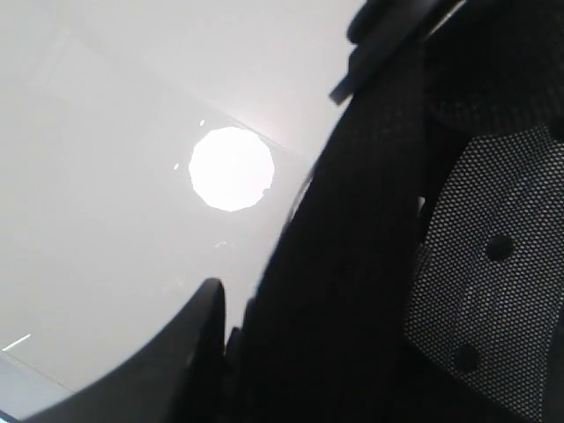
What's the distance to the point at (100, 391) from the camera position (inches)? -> ~2.6 inches.
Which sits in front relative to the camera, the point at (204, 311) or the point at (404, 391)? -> The point at (404, 391).
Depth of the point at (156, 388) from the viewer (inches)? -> ~2.7 inches.
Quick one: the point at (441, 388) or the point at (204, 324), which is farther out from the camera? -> The point at (204, 324).
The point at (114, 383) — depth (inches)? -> ~2.7 inches.
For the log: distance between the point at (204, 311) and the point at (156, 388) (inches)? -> ~1.2 inches.
